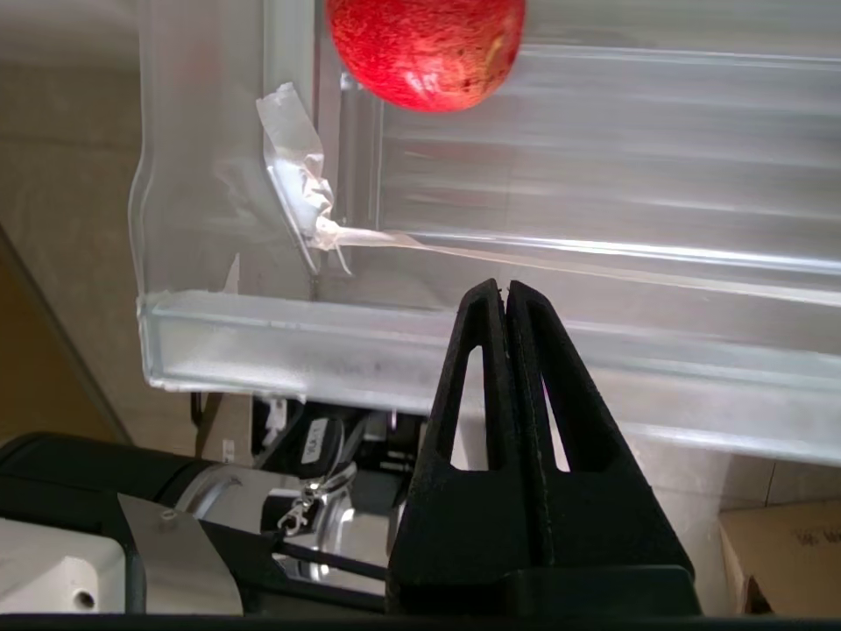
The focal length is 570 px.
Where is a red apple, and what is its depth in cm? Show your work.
Position in the image: (428, 49)
Opposite edges: (340, 56), (515, 56)
Apparent size = 515 - 340 = 175 px
Actual size ~ 7.3 cm
Distance from the camera = focal length * actual size / apparent size = 570 * 7.3 / 175 = 23.8 cm
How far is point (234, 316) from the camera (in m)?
0.198
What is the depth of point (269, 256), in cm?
28.9
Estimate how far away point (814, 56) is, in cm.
26.8
